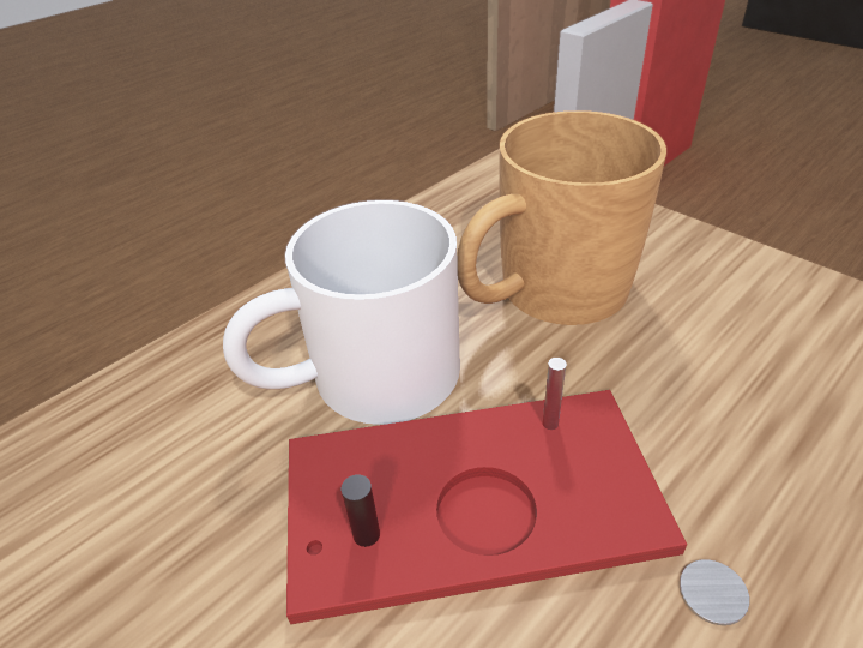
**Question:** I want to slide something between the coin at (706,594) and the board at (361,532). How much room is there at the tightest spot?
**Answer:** 0.005 m

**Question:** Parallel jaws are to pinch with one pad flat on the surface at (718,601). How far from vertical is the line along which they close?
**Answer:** 0°

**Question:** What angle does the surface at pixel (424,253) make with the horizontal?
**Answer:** 90°

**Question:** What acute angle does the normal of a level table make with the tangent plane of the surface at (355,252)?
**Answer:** 0°

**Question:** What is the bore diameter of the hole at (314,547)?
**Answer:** 0.006 m

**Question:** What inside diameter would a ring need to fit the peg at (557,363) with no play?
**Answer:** 0.007 m

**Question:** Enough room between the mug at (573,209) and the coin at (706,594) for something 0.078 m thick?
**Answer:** Yes

